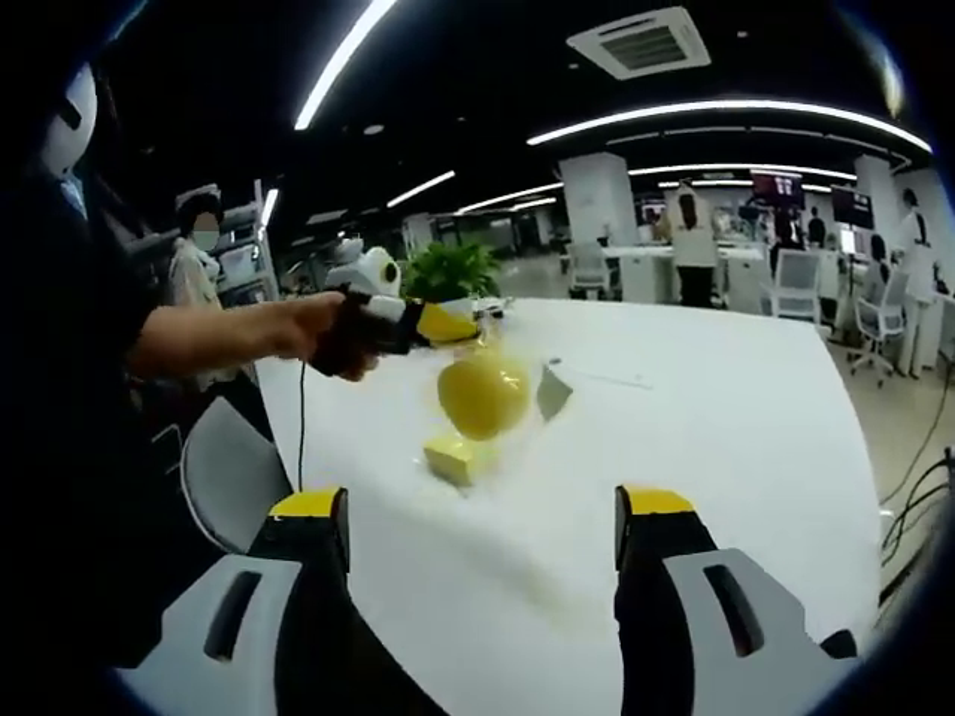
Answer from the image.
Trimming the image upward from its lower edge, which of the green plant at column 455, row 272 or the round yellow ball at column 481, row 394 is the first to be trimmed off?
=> The round yellow ball.
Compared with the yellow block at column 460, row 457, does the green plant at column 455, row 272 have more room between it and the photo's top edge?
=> No.
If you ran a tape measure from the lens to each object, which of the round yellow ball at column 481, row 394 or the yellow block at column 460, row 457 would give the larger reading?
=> The yellow block.
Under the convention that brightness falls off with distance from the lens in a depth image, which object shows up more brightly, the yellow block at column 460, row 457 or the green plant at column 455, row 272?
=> The yellow block.
